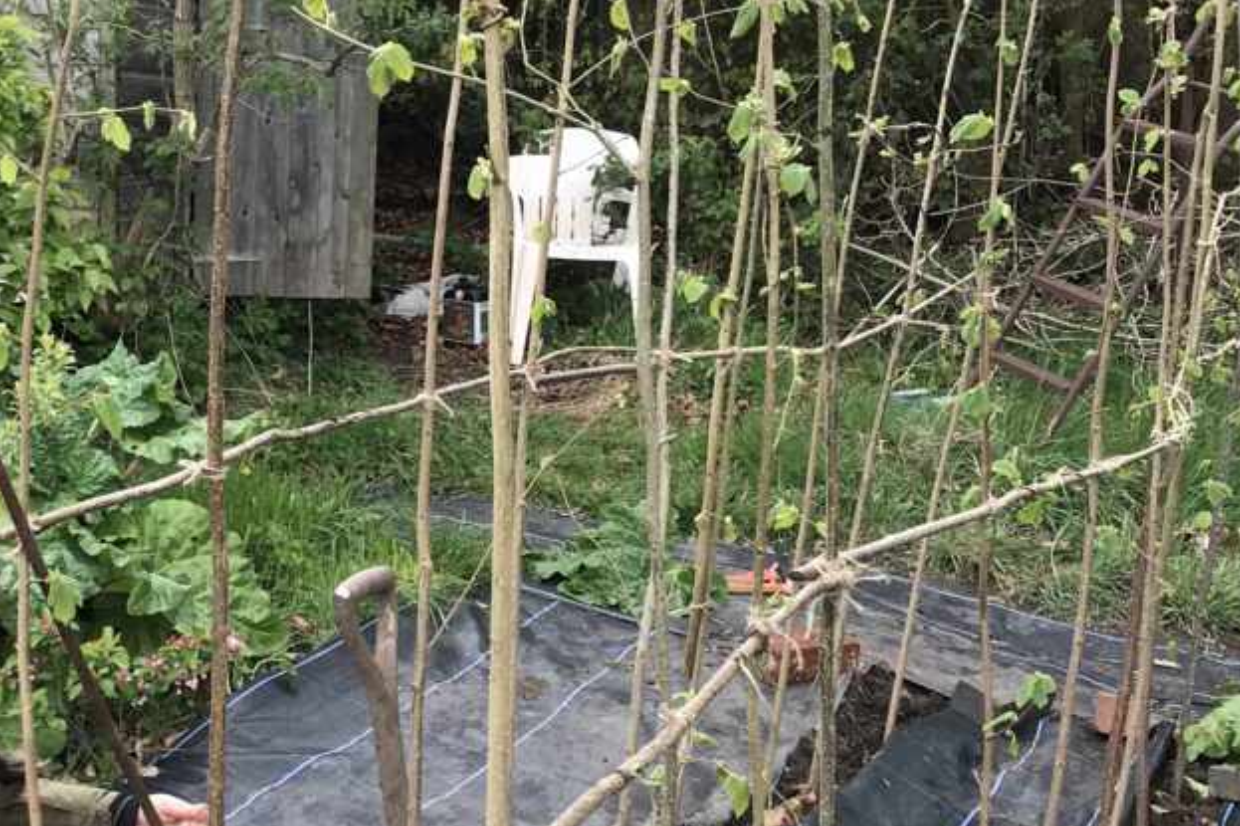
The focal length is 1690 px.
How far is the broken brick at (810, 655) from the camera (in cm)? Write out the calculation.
Endpoints: (764, 660), (860, 656)
Physical size ≈ 25.1 cm
Size in pixels = √((860 − 764)² + (660 − 656)²) = 96 px
Depth = focal length × physical size / size in pixels = 1690 × 25.1 / 96 = 441.9 cm
